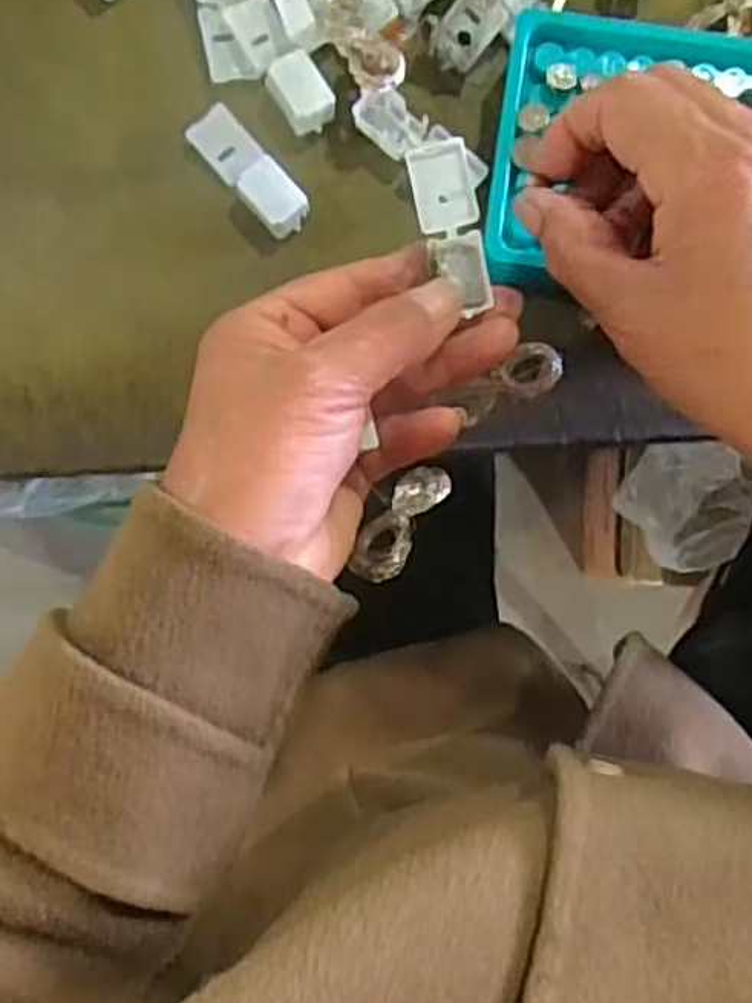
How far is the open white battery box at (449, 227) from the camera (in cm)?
29.1
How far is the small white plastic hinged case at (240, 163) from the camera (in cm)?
34.1
